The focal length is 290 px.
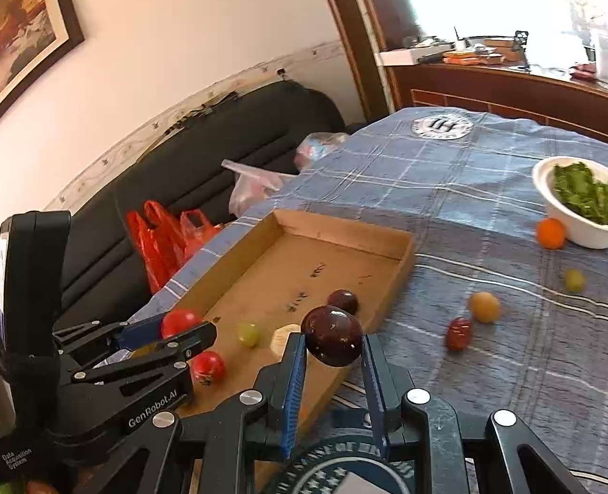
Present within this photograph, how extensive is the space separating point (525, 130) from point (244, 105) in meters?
1.084

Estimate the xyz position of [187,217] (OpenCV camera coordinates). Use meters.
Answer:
(-0.387, -0.100, 0.915)

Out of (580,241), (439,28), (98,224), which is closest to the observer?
(580,241)

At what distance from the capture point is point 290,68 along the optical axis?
131.6 centimetres

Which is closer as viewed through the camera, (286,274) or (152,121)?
(286,274)

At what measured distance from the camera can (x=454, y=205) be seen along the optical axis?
1.085 ft

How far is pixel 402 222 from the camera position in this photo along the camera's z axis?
0.324 m

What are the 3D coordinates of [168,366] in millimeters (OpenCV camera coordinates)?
(-69, 58, 126)

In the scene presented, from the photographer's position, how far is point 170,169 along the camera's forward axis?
1075mm

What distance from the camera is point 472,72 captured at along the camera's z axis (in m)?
0.656

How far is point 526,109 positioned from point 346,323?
84.1cm

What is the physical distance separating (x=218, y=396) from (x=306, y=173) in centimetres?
40.5

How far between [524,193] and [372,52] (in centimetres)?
125.6

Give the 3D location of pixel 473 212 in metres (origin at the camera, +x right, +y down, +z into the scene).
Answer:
(0.204, -0.045, 0.310)

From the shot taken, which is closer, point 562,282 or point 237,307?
point 562,282

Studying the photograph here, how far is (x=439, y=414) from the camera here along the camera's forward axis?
0.060 meters

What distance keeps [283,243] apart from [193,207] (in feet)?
2.781

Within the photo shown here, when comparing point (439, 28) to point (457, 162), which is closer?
point (457, 162)

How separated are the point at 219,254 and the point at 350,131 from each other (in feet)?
3.496

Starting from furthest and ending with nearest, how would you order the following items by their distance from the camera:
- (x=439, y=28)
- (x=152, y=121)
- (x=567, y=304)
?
(x=152, y=121), (x=439, y=28), (x=567, y=304)

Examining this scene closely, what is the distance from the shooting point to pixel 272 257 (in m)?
0.375

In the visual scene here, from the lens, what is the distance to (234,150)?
114.7 centimetres

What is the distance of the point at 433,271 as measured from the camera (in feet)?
0.882
